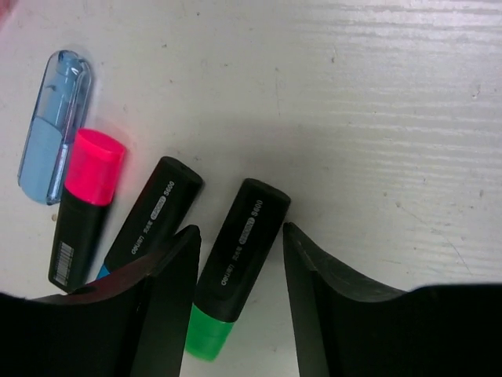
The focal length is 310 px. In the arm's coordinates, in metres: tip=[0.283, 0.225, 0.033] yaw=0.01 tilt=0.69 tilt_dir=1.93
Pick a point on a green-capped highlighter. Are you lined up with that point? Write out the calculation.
Green-capped highlighter: at (247, 228)
Where the gripper would land, going straight down: (241, 230)
Error right in the picture ≈ 0.004 m
Error up in the picture ≈ 0.003 m
Picture right, in the arm's axes = (cos(yaw), sin(yaw)) = (cos(0.01), sin(0.01)) = (1.000, 0.010)
Picture up, in the arm's axes = (-sin(yaw), cos(yaw)) = (-0.010, 1.000)
Move = error right × picture right + error up × picture up = 0.004 × (1.000, 0.010) + 0.003 × (-0.010, 1.000) = (0.004, 0.003) m
Goal = tip + move = (0.283, 0.225) + (0.004, 0.003) = (0.287, 0.228) m
Length of the move = √(0.004² + 0.003²) = 0.005 m
Lined up (within 0.02 m)? 0.005 < 0.02, so yes
